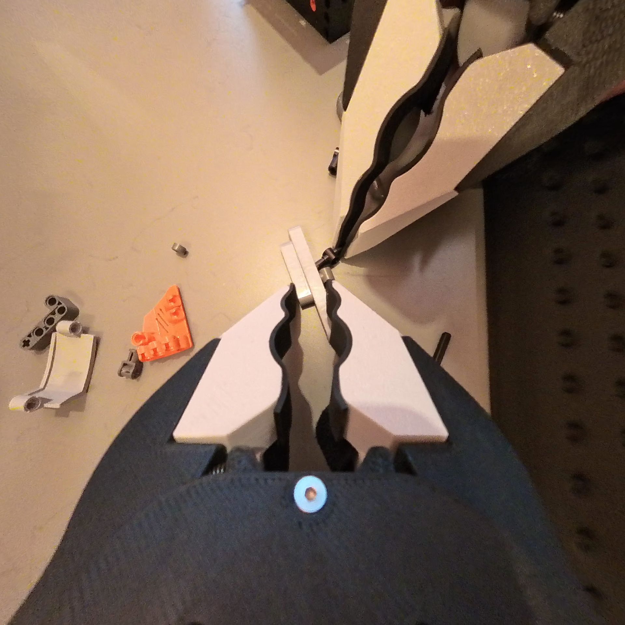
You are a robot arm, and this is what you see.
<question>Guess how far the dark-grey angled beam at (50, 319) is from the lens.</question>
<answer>150 mm</answer>
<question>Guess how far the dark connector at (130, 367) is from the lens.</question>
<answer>144 mm</answer>
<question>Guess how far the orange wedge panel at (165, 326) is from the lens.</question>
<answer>152 mm</answer>
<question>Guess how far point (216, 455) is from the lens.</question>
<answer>60 mm</answer>
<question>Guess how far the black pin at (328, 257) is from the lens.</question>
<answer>154 mm</answer>
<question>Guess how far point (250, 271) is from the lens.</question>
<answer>159 mm</answer>
